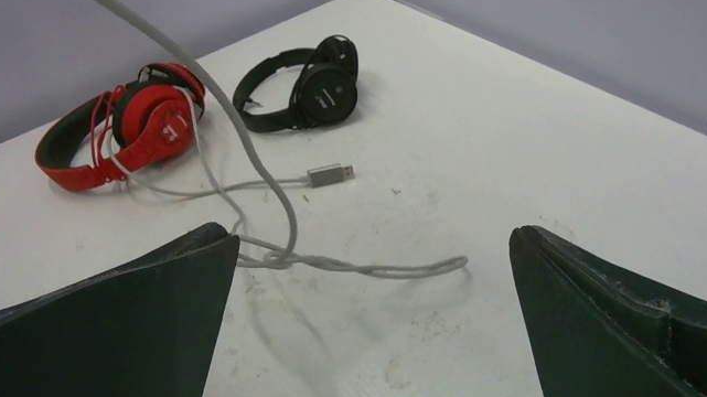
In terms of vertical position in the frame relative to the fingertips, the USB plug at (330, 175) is further up.
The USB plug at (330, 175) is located 14.0 inches from the end effector's fingertips.
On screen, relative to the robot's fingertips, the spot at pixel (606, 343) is lower.
